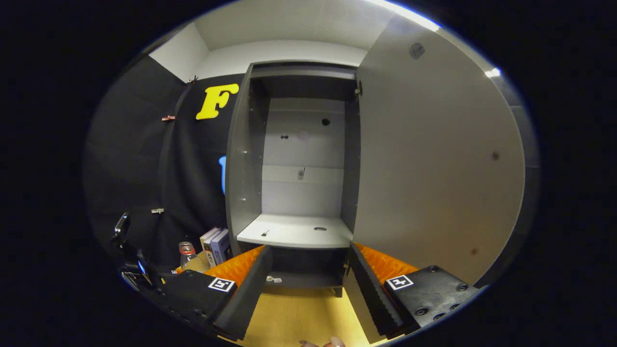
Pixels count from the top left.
As for the grey cabinet at column 299, row 144 and the books at column 214, row 243, the farther away is the grey cabinet.
Behind point column 240, row 197, at a greater camera distance, sits point column 299, row 127, by 22.3 centimeters.
Point column 360, row 248 and the books at column 214, row 243 sit about 47.4 centimeters from each other.
The depth of point column 315, row 199 is 59.1 centimeters.
Point column 209, row 234 sits 44.1 centimeters from the camera.
